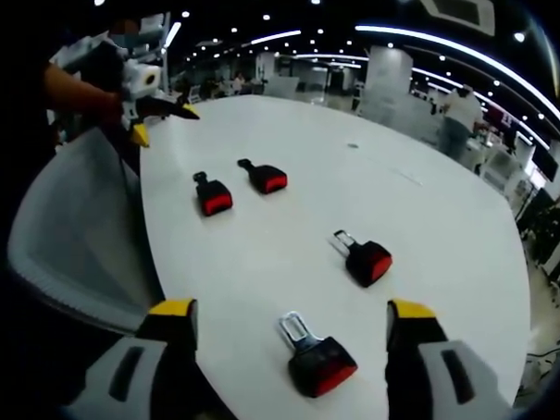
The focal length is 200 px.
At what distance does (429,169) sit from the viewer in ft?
1.714

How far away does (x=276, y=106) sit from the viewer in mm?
1118

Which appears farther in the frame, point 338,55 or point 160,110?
point 338,55

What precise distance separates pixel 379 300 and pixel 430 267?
0.387 feet

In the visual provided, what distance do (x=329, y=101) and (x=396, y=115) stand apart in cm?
430.0

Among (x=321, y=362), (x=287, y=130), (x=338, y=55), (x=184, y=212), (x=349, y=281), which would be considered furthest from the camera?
(x=338, y=55)

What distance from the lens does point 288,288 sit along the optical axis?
0.208 metres

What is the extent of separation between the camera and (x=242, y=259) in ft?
0.778

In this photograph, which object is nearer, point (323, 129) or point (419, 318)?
point (419, 318)

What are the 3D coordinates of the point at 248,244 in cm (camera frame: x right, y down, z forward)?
(-4.2, 4.6, 25.6)

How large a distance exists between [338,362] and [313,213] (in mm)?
227

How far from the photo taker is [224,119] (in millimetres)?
815

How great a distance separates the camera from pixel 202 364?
5.21 inches

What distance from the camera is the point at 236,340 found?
0.514ft

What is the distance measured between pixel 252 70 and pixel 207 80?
51.25 inches

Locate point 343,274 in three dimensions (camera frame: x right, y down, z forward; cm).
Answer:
(7.8, 7.9, 22.2)

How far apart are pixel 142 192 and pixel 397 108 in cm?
149.3

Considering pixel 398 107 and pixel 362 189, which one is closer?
pixel 362 189

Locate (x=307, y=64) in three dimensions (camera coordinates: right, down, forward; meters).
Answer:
(0.779, -4.297, 4.536)

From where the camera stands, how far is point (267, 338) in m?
0.161

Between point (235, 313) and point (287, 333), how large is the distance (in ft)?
0.191

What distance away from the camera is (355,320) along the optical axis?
0.572 ft

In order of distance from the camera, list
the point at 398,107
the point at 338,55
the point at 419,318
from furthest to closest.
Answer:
the point at 338,55, the point at 398,107, the point at 419,318
